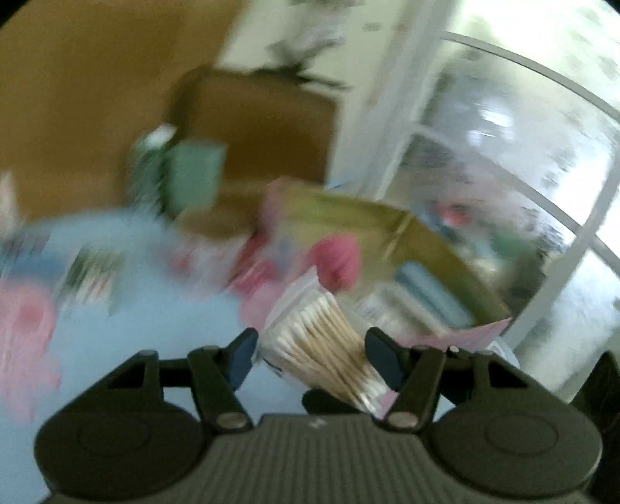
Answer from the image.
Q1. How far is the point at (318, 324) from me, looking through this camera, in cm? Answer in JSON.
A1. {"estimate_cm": 14.6}

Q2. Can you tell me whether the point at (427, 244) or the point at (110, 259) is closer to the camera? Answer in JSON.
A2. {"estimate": "point at (110, 259)"}

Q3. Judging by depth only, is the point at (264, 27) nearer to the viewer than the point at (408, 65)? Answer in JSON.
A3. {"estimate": true}

